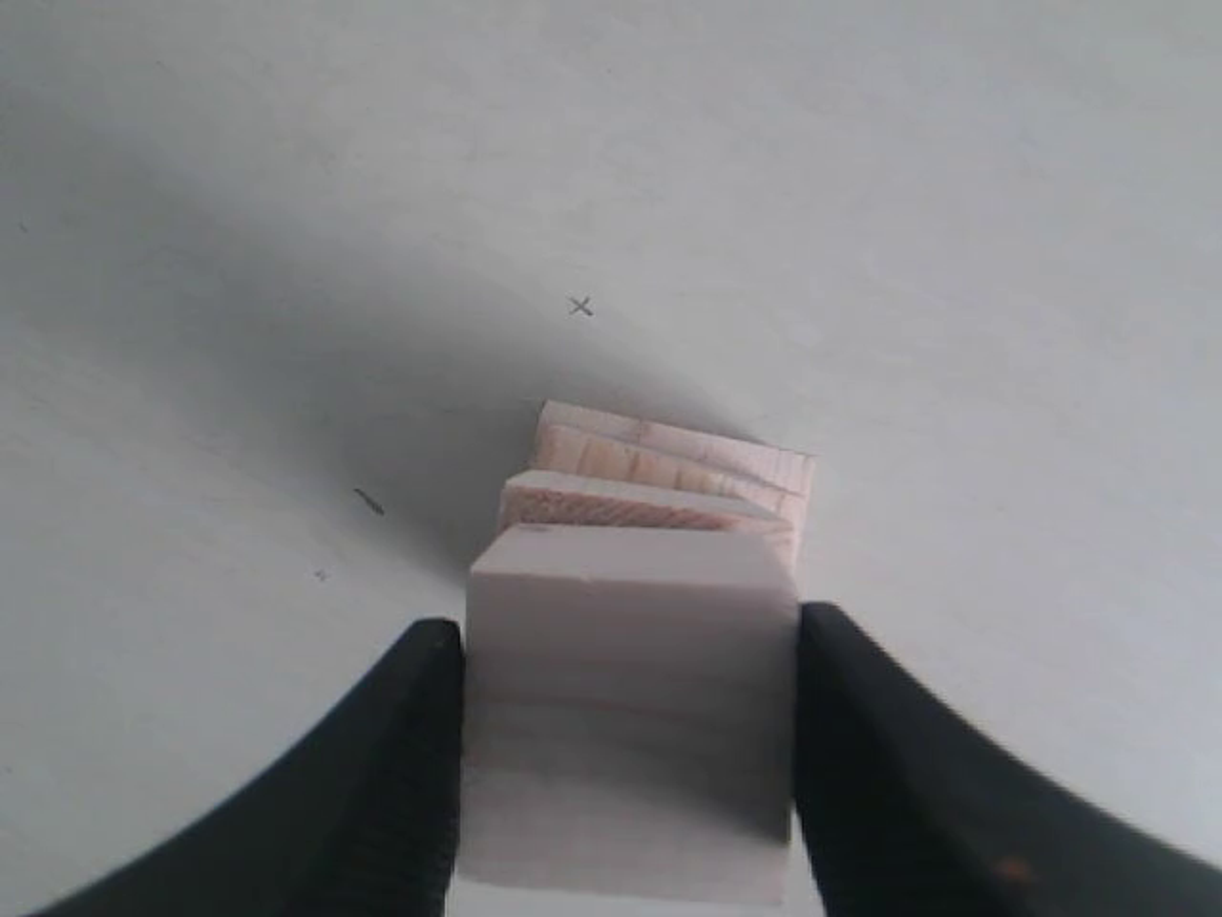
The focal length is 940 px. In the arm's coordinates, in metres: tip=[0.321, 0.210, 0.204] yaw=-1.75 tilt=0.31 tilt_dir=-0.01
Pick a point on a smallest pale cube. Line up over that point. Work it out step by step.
Smallest pale cube: at (631, 726)
Going straight down, the gripper lands at: (620, 685)
Gap right in the image ≈ 0.002 m
Gap up in the image ≈ -0.003 m
Image right, in the arm's axes = (cos(yaw), sin(yaw)) = (cos(-1.75), sin(-1.75)) = (-0.178, -0.984)
Image up, in the arm's axes = (-sin(yaw), cos(yaw)) = (0.984, -0.178)
Move = gap right · image right + gap up · image up = 0.002 · (-0.178, -0.984) + (-0.003) · (0.984, -0.178) = (-0.003, -0.001) m
Goal = tip + move = (0.321, 0.210) + (-0.003, -0.001) = (0.318, 0.209) m
Distance to move = √((-0.003)² + (-0.001)²) = 0.003 m
Lined up before the move (within 0.02 m)? 0.003 < 0.02, so yes
